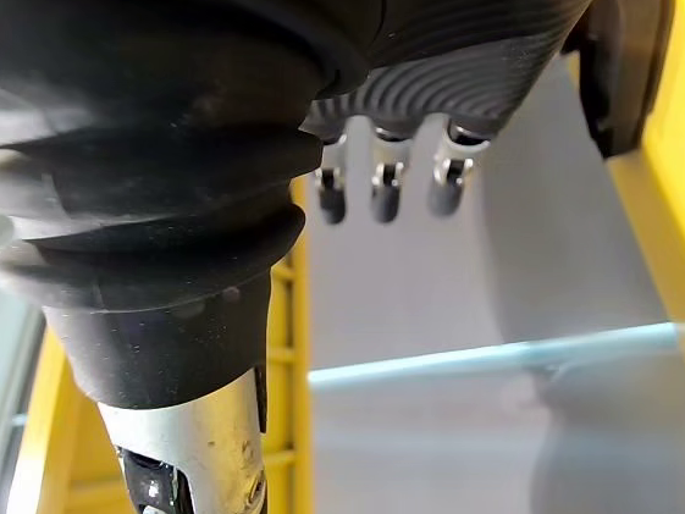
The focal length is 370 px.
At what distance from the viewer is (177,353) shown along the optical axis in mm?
77

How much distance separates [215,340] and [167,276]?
23 millimetres

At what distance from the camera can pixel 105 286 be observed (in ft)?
0.195

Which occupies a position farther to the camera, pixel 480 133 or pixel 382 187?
pixel 382 187

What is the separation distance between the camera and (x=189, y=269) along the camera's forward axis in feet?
0.211

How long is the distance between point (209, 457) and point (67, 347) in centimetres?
4.3

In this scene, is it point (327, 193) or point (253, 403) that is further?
point (327, 193)

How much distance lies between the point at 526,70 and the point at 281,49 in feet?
0.212

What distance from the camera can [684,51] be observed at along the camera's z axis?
0.296 m

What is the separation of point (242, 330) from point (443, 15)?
7.7 centimetres

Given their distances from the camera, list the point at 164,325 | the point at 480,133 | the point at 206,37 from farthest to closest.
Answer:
the point at 480,133 → the point at 164,325 → the point at 206,37

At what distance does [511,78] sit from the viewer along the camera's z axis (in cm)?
9.1

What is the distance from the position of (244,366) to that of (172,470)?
30 mm

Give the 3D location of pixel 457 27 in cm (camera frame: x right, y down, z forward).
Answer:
(2.3, -4.6, 7.4)

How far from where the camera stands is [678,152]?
355 mm

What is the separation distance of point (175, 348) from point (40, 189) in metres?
0.039

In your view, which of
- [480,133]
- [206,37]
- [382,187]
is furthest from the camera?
[382,187]

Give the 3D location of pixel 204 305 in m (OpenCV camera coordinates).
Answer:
(-0.028, 0.010, 0.074)

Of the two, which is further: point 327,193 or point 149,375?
point 327,193

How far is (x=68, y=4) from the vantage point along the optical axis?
38mm

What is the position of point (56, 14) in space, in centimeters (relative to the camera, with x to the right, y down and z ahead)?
(-3.0, -2.6, 3.8)

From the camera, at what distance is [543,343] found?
0.912 metres

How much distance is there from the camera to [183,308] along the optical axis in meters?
0.072
